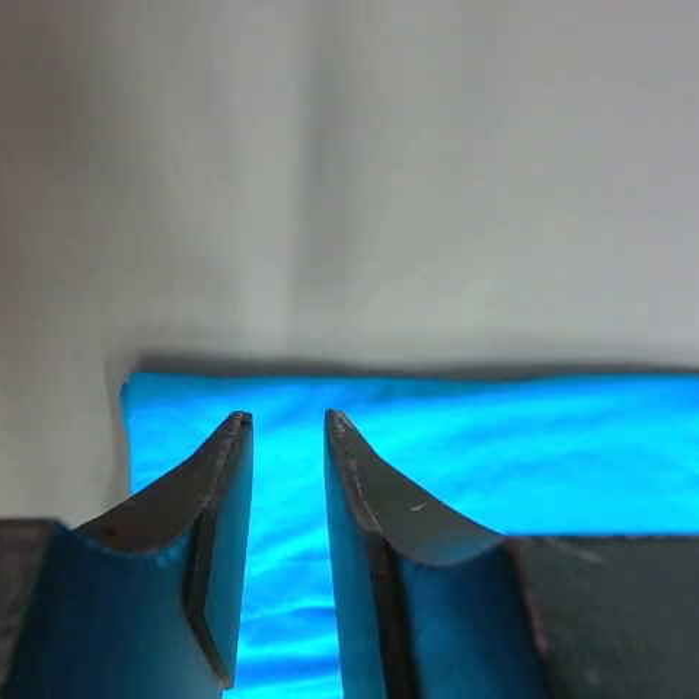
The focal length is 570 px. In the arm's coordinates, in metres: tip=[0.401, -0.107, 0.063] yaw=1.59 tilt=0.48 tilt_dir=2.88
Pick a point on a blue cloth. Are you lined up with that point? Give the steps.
Blue cloth: at (539, 450)
Where the gripper would land: (268, 354)
Offset right in the picture ≈ 0.104 m
Offset up in the picture ≈ -0.046 m
Picture right, in the arm's axes = (cos(yaw), sin(yaw)) = (cos(1.59), sin(1.59)) = (-0.019, 1.000)
Picture up, in the arm's axes = (-sin(yaw), cos(yaw)) = (-1.000, -0.019)
Move = offset right * picture right + offset up * picture up = 0.104 * (-0.019, 1.000) + (-0.046) * (-1.000, -0.019) = (0.044, 0.105) m
New position = tip + move = (0.401, -0.107) + (0.044, 0.105) = (0.445, -0.002) m
Length of the move = sqrt(0.044^2 + 0.105^2) = 0.114 m
Lined up (within 0.02 m)? 0.114 >= 0.02, so no
